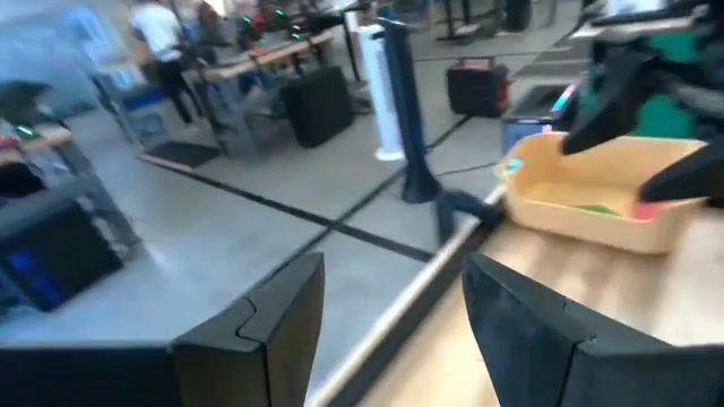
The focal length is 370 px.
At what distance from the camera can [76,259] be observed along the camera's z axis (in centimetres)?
217.9

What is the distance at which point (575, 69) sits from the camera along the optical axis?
323.5 cm

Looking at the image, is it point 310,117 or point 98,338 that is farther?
point 310,117

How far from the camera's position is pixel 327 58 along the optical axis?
3.684 metres

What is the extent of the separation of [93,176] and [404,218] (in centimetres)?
204.1

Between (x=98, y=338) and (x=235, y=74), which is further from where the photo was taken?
(x=235, y=74)

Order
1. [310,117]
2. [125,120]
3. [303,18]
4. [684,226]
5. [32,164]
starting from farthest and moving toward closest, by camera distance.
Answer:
1. [125,120]
2. [303,18]
3. [310,117]
4. [32,164]
5. [684,226]

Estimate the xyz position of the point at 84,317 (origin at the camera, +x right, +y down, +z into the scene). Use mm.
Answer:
(-1544, 607, 1997)

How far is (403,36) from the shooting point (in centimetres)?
177.9

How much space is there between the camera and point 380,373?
13.77 inches

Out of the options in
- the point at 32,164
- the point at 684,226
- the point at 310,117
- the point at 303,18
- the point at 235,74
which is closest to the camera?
the point at 684,226

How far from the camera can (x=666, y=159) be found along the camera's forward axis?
429 mm

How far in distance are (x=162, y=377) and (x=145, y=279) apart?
2525 millimetres

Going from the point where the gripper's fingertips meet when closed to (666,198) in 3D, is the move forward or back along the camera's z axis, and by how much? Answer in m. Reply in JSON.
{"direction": "forward", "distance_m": 0.092}

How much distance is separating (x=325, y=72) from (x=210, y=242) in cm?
178.7

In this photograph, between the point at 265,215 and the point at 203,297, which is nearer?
the point at 203,297

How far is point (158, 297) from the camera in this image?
78.21 inches

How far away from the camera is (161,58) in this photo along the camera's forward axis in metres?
3.265

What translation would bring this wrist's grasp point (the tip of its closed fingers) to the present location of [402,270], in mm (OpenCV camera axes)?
(165, 278, 1602)

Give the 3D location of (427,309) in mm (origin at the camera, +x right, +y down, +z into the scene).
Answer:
(68, 111, 399)

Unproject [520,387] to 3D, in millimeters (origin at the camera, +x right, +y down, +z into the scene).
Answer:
(33, 38, 76)

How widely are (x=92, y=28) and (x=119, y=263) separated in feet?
10.787

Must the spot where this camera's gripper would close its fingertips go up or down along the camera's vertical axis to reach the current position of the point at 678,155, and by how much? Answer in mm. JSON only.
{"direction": "up", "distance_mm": 79}

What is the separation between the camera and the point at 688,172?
0.193 metres

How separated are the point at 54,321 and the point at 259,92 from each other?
2184mm

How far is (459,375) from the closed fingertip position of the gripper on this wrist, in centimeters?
26.9

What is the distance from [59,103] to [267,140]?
270.0cm
